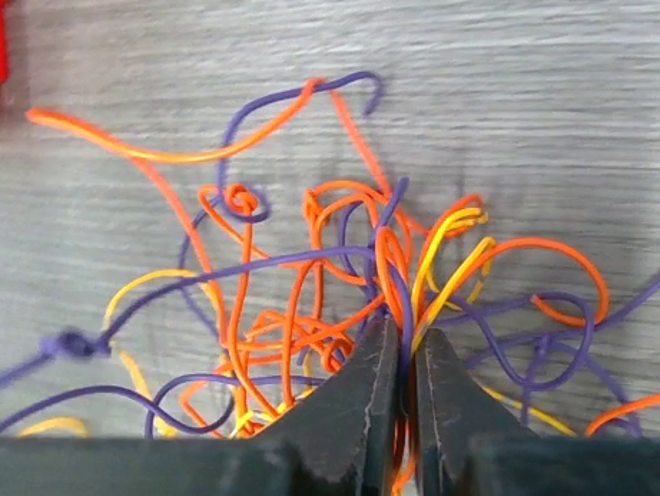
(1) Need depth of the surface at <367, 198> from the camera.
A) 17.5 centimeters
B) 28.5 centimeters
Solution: A)
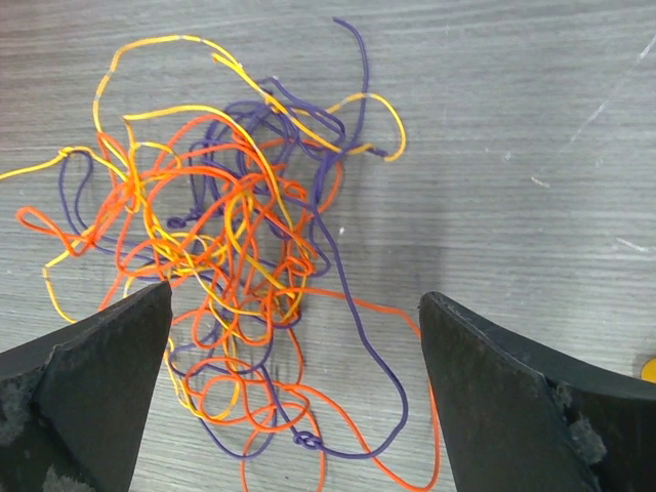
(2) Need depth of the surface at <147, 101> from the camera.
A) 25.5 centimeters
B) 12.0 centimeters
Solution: A)
